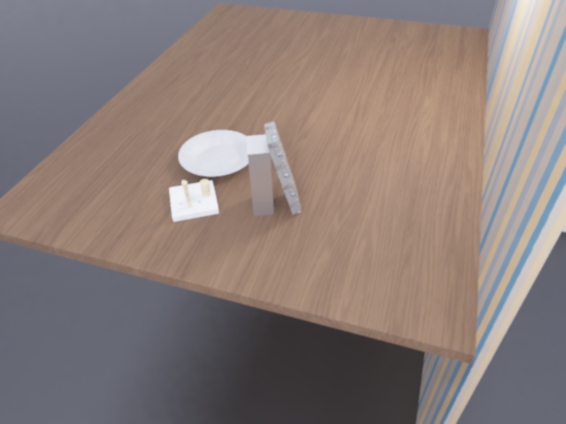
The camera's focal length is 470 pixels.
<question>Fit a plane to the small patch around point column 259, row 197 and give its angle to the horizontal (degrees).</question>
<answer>Around 90°</answer>
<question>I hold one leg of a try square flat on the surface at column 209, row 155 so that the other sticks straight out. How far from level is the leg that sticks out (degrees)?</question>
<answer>Around 90°</answer>
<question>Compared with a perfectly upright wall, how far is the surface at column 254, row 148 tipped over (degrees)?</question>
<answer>Around 89°</answer>
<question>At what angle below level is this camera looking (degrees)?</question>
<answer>Around 44°</answer>
